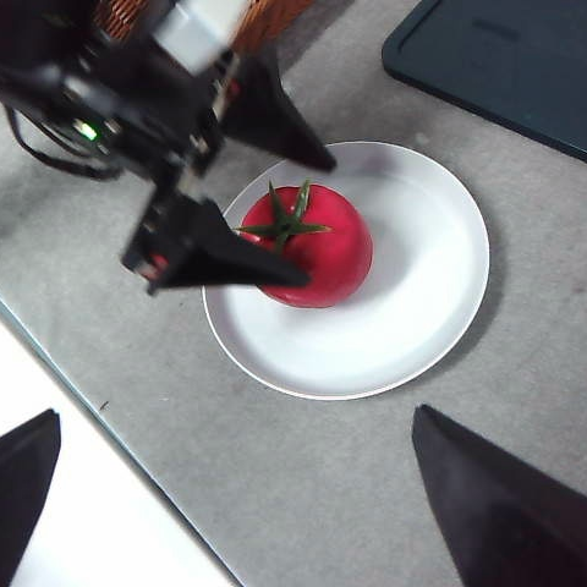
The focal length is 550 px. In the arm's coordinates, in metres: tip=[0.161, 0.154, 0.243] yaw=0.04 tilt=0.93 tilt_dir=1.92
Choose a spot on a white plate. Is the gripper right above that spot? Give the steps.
White plate: pixel (362, 347)
Where the gripper would land: (388, 527)
Error right in the image ≈ -0.002 m
Error up in the image ≈ 0.103 m
Image right, in the arm's axes = (cos(yaw), sin(yaw)) = (cos(0.04), sin(0.04)) = (0.999, 0.040)
Image up, in the arm's axes = (-sin(yaw), cos(yaw)) = (-0.040, 0.999)
Move = error right × image right + error up × image up = -0.002 × (0.999, 0.040) + 0.103 × (-0.040, 0.999) = (-0.006, 0.103) m
Target = tip + move = (0.161, 0.154) + (-0.006, 0.103) = (0.155, 0.257) m
Distance to move = √((-0.006)² + 0.103²) = 0.103 m
Lined up (within 0.02 m)? 0.103 ≥ 0.02, so no
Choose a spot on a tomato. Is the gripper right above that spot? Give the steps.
Tomato: pixel (310, 225)
Where the gripper would land: (388, 527)
Error right in the image ≈ -0.017 m
Error up in the image ≈ 0.161 m
Image right, in the arm's axes = (cos(yaw), sin(yaw)) = (cos(0.04), sin(0.04)) = (0.999, 0.040)
Image up, in the arm's axes = (-sin(yaw), cos(yaw)) = (-0.040, 0.999)
Move = error right × image right + error up × image up = -0.017 × (0.999, 0.040) + 0.161 × (-0.040, 0.999) = (-0.023, 0.160) m
Target = tip + move = (0.161, 0.154) + (-0.023, 0.160) = (0.138, 0.314) m
Distance to move = √((-0.023)² + 0.160²) = 0.162 m
Lined up (within 0.02 m)? 0.162 ≥ 0.02, so no
